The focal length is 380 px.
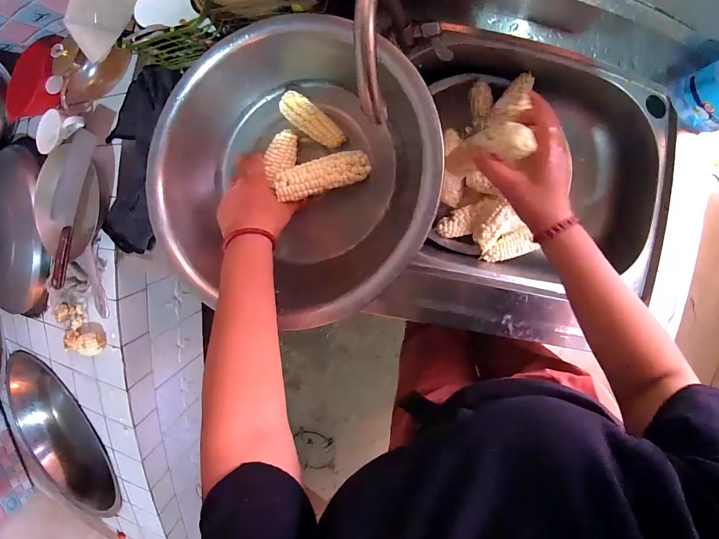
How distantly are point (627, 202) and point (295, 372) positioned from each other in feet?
4.45

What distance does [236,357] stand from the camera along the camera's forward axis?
0.35 meters

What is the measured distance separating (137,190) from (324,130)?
14.20 inches

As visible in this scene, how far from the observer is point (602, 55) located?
0.41 meters

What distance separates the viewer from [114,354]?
658 millimetres

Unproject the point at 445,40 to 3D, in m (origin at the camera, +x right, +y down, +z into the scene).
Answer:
(0.115, -0.332, 0.464)

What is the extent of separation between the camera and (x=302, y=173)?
46.6 cm

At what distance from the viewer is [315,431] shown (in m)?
1.46

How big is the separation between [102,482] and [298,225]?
105.8 centimetres

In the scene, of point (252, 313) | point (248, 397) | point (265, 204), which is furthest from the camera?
point (265, 204)

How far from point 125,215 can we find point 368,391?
41.94 inches

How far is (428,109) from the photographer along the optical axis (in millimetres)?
377

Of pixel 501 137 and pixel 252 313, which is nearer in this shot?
pixel 501 137

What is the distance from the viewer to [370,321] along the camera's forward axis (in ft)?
4.57

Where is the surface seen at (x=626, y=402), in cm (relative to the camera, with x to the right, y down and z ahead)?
(28.1, 13.5, 30.8)

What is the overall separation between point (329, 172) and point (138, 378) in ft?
2.07

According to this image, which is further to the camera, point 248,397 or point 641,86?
point 641,86

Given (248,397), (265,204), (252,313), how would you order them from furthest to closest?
1. (265,204)
2. (252,313)
3. (248,397)

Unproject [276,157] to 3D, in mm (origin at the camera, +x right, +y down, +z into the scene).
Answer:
(-111, -151, 485)

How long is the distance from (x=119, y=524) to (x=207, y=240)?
965 millimetres

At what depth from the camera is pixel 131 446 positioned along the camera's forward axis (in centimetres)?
69.2

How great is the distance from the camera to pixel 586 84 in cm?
54.6

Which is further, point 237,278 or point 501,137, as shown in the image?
point 237,278
